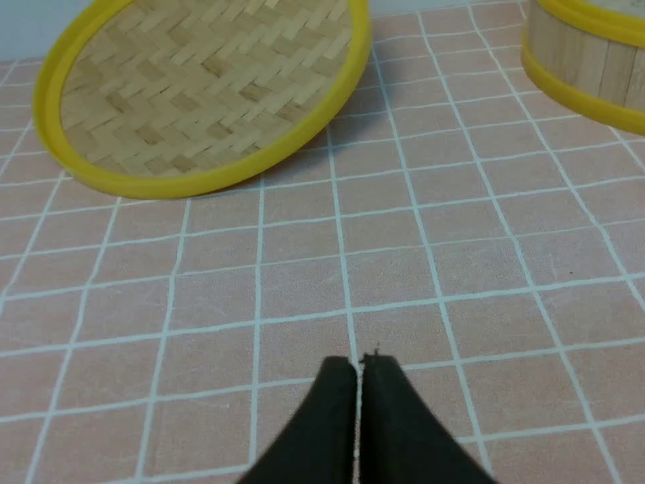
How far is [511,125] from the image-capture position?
42.2 cm

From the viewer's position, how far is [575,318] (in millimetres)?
292

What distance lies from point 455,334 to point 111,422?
0.164 meters

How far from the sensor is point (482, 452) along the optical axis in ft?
0.810

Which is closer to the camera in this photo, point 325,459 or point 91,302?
point 325,459

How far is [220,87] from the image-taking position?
1.535ft

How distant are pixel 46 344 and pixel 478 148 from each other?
0.939 feet

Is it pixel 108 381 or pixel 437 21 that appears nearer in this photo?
pixel 108 381

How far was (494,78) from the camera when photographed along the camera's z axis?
473 millimetres

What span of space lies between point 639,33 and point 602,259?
5.60 inches

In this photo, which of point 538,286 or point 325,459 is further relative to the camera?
point 538,286

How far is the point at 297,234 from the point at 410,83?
0.631ft

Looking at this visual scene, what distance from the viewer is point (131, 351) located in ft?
1.003

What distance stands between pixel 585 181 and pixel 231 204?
22.0 centimetres

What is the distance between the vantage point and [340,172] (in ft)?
1.323

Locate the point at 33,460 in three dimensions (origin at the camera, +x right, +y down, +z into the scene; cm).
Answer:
(-12.5, 9.4, 26.7)

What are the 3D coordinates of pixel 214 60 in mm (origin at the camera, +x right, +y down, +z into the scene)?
(-85, -144, 488)

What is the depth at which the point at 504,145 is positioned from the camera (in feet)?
1.331

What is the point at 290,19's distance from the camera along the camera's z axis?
47.9 centimetres

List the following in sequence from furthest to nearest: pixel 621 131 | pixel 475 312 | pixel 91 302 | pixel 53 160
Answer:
pixel 53 160 → pixel 621 131 → pixel 91 302 → pixel 475 312

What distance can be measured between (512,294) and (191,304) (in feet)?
0.551

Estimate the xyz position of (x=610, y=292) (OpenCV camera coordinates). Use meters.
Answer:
(0.145, 0.026, 0.301)

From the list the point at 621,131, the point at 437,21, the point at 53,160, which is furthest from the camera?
the point at 437,21
